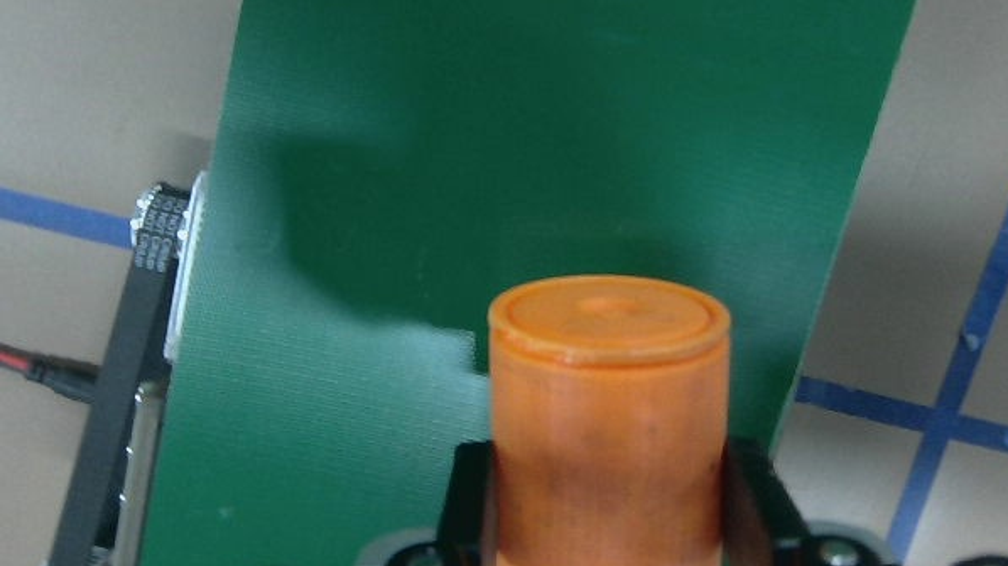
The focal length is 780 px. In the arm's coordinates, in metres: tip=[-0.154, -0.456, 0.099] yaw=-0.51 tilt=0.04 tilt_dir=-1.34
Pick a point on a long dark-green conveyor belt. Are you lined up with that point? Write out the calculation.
Long dark-green conveyor belt: pixel (561, 34)
Going straight down, the gripper lands at: (592, 419)
Gap right in the picture ≈ -0.006 m
Gap up in the picture ≈ 0.093 m
Picture right, in the arm's axes = (cos(yaw), sin(yaw)) = (cos(-0.51), sin(-0.51)) = (0.873, -0.488)
Picture up, in the arm's axes = (-sin(yaw), cos(yaw)) = (0.488, 0.873)
Move = gap right × picture right + gap up × picture up = -0.006 × (0.873, -0.488) + 0.093 × (0.488, 0.873) = (0.040, 0.084) m
Target = tip + move = (-0.154, -0.456) + (0.040, 0.084) = (-0.114, -0.372) m
Length of the move = √(0.040² + 0.084²) = 0.093 m
Lined up (within 0.02 m)? 0.093 ≥ 0.02, so no
